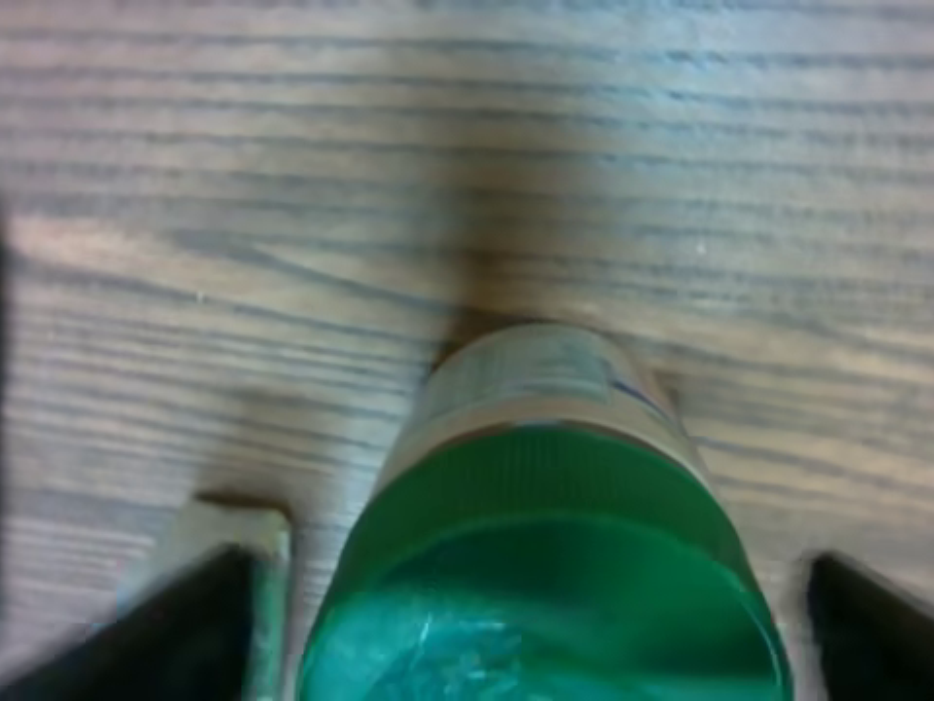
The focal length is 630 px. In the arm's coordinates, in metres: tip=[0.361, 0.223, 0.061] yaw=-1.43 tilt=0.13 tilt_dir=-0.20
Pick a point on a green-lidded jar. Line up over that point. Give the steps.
Green-lidded jar: pixel (541, 581)
Spot straight below the gripper: (545, 579)
Offset right in the picture ~ -0.002 m
Offset up in the picture ~ 0.014 m
Picture right, in the arm's axes = (cos(yaw), sin(yaw)) = (cos(-1.43), sin(-1.43)) = (0.140, -0.990)
Picture up, in the arm's axes = (-sin(yaw), cos(yaw)) = (0.990, 0.140)
Move = offset right * picture right + offset up * picture up = -0.002 * (0.140, -0.990) + 0.014 * (0.990, 0.140) = (0.014, 0.004) m
Goal = tip + move = (0.361, 0.223) + (0.014, 0.004) = (0.375, 0.227) m
Distance to move = sqrt(0.014**2 + 0.004**2) = 0.015 m
Lined up to begin with (within 0.02 m)? 0.015 < 0.02, so yes
